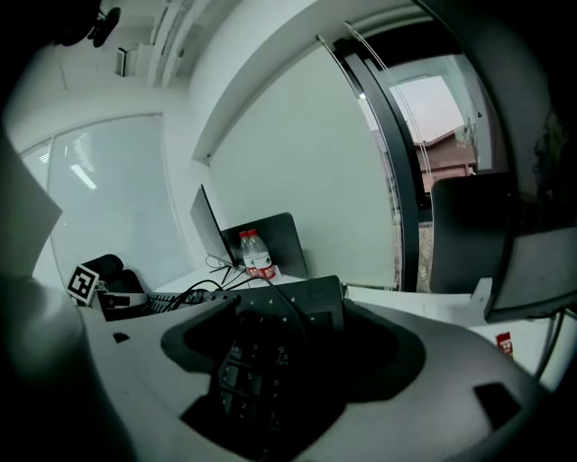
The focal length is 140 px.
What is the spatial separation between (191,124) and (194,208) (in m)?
0.939

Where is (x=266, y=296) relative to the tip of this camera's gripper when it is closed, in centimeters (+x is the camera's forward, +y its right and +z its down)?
(0.6, -1.2, 0.3)

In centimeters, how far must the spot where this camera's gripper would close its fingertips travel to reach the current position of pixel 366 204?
45.9

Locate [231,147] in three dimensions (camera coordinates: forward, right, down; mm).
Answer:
(825, -400, -597)

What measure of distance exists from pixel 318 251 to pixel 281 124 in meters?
0.620

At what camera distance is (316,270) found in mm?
661

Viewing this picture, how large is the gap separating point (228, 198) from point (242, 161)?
0.352 m

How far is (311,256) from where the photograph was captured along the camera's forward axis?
0.659 m

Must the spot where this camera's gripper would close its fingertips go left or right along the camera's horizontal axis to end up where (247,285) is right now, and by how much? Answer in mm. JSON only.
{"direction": "left", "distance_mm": 165}

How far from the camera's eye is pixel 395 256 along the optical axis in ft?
1.379

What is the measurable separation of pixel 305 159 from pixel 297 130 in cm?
13.5

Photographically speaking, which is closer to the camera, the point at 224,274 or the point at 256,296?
the point at 256,296

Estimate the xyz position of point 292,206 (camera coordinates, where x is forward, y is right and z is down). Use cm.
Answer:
(64.5, 2.1, -12.6)

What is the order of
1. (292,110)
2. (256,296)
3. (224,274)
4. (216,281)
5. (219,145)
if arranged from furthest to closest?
1. (219,145)
2. (224,274)
3. (216,281)
4. (292,110)
5. (256,296)

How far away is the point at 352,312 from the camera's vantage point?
0.080m

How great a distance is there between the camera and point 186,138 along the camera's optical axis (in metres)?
0.965

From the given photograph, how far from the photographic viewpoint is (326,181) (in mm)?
502

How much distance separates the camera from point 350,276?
550mm

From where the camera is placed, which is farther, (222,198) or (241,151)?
(222,198)

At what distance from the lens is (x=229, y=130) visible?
0.791 m

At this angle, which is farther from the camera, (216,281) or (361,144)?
(216,281)

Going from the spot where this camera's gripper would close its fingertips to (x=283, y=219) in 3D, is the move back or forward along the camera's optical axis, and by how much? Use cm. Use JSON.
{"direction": "forward", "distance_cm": 32.1}

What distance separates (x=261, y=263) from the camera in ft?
1.550

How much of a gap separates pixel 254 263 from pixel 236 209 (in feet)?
2.096

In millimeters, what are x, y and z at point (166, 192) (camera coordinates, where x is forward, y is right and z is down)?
(893, -1023, -335)

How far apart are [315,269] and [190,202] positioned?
1.139 m

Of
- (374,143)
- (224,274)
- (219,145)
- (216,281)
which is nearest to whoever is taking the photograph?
(374,143)
